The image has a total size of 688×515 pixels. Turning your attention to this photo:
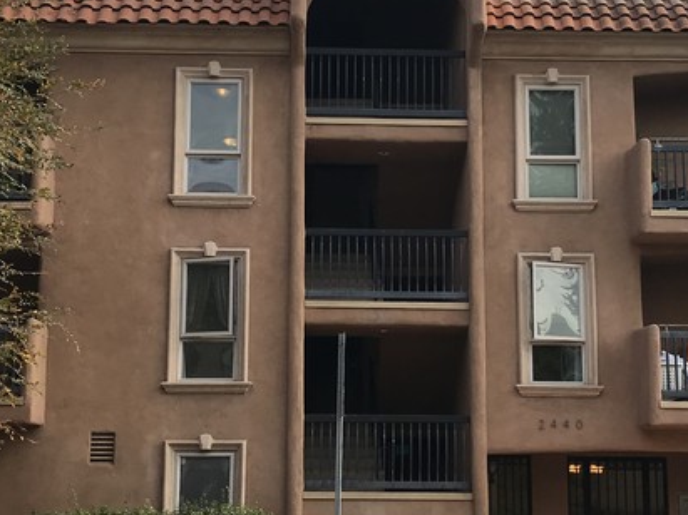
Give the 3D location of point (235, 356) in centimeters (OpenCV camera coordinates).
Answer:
(-158, 145, 1671)

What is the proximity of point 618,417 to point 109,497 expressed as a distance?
741 cm

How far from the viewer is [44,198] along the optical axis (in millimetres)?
16144

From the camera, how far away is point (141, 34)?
1747cm

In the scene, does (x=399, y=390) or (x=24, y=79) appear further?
(x=399, y=390)

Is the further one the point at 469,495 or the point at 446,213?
the point at 446,213

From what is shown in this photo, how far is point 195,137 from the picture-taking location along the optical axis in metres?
17.5

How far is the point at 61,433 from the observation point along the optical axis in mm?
16405

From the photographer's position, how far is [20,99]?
1432cm

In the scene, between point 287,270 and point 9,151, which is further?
point 287,270

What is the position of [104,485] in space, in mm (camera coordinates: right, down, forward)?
(-3391, 3246, 16284)

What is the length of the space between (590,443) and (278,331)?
4826mm

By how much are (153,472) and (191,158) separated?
471cm

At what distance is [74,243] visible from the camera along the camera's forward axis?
17.0m

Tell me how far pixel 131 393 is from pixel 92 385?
1.86 feet

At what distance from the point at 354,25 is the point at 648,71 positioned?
5.29 meters

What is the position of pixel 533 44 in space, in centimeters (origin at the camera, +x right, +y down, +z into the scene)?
(292, -329, 1763)

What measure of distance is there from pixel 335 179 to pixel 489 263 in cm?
357

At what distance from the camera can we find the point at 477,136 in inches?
673

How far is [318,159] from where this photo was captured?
18.5 m

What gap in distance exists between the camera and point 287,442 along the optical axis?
644 inches
